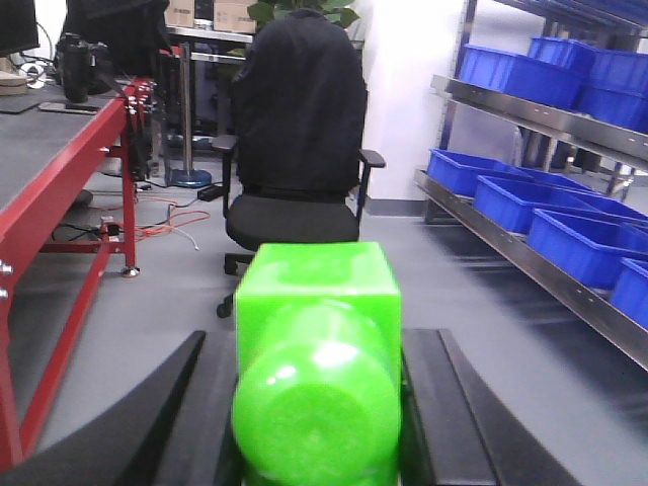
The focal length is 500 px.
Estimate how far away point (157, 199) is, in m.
2.92
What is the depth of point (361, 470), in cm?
8.0
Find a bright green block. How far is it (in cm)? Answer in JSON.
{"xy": [316, 412], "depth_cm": 7.6}
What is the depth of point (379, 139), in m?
2.85
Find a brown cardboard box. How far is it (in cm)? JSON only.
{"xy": [241, 24], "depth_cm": 361.8}
